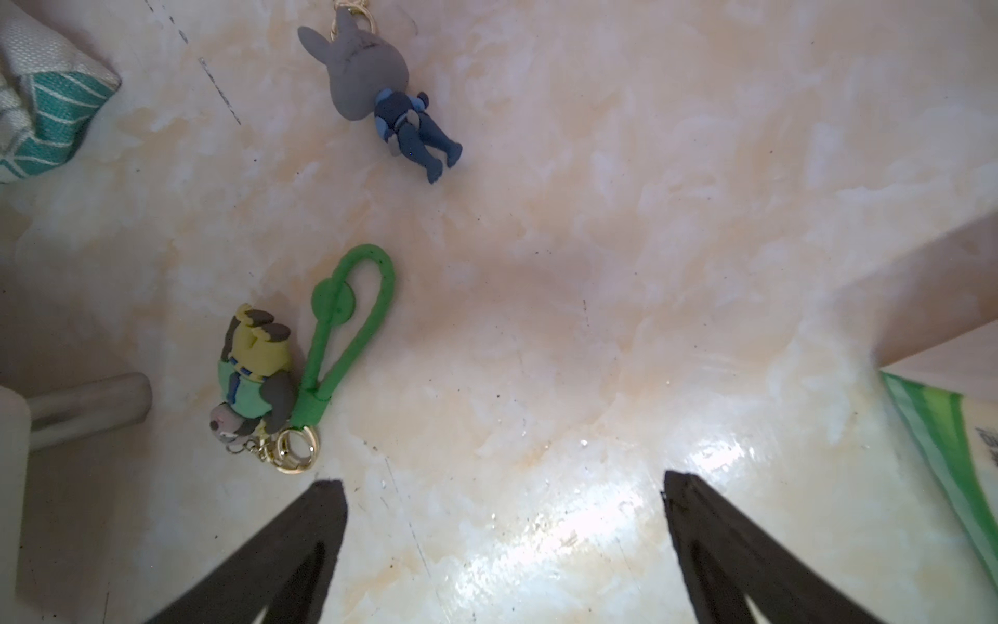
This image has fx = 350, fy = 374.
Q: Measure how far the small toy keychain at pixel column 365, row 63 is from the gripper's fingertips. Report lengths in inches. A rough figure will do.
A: Approx. 6 inches
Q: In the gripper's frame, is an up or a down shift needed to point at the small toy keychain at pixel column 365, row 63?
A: Up
